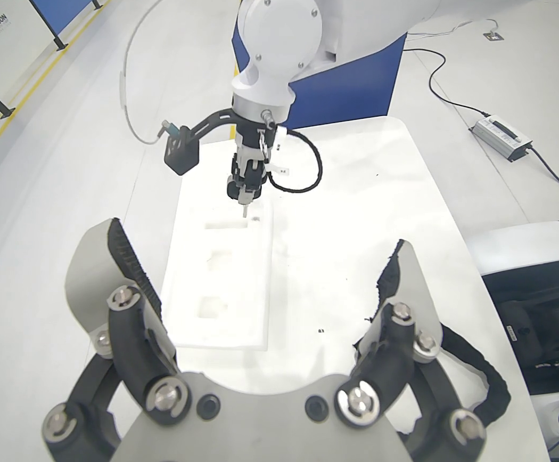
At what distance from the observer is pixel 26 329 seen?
1.154 metres

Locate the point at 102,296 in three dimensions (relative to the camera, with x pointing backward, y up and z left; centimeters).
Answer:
(-8.5, -2.3, 6.2)

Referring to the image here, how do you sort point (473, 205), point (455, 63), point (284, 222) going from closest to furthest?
1. point (284, 222)
2. point (473, 205)
3. point (455, 63)

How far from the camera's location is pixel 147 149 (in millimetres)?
1697

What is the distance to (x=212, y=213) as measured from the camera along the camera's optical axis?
0.563 metres

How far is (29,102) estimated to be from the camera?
7.852 feet

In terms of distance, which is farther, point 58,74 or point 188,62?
point 58,74

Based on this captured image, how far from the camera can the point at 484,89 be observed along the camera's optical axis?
1592mm

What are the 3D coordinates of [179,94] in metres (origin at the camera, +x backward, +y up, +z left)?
(-1.989, 1.110, 0.814)

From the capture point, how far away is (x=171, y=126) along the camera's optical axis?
0.323 metres

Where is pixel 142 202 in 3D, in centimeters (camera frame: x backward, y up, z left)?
(-146.1, 16.8, 81.5)

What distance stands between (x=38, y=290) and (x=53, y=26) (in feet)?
12.561

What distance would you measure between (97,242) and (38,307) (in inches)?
66.06

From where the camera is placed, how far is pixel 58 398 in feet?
3.234

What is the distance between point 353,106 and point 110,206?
4.832 ft

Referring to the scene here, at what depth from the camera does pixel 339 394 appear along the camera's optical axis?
0.059 m

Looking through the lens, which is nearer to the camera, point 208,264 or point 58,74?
point 208,264

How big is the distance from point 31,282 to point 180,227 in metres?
1.416

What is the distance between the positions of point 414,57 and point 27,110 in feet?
11.901

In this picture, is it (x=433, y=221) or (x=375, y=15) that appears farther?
(x=433, y=221)

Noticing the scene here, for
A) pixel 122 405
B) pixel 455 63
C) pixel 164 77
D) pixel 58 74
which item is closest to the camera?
pixel 122 405

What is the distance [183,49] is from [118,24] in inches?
65.92

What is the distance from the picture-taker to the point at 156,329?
0.267 ft
